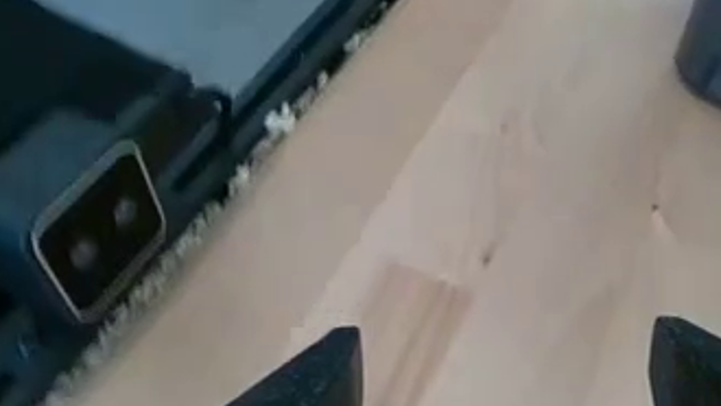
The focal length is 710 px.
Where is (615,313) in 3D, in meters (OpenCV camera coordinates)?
(0.091, 0.039, 0.244)

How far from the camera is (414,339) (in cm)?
23.6

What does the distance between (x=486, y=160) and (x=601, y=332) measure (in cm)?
8.6

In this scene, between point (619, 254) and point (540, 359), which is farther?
point (619, 254)

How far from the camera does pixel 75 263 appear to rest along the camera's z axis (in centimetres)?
20.7

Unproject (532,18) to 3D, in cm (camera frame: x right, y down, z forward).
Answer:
(8.5, -9.1, 35.0)

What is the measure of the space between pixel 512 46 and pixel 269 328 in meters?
0.183

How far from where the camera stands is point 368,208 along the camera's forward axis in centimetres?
27.1

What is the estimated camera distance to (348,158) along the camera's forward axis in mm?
287

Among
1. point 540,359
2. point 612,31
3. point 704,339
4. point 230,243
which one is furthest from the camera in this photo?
point 612,31

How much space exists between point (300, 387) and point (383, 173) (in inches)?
7.94

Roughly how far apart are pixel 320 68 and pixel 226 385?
15.3 cm

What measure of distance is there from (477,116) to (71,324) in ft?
0.580

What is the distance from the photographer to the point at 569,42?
0.340 meters

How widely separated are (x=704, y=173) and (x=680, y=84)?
0.183ft

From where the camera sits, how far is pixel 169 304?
242 millimetres

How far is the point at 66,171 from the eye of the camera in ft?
0.658

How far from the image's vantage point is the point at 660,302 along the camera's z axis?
247 millimetres

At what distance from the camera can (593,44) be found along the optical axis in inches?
13.37

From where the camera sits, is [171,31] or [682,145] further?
[171,31]

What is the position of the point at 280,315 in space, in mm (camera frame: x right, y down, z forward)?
(-26, 38, 240)

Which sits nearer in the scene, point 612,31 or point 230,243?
point 230,243

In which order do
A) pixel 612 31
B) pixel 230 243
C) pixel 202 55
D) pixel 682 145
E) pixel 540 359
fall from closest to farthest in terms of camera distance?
pixel 540 359 → pixel 230 243 → pixel 682 145 → pixel 612 31 → pixel 202 55
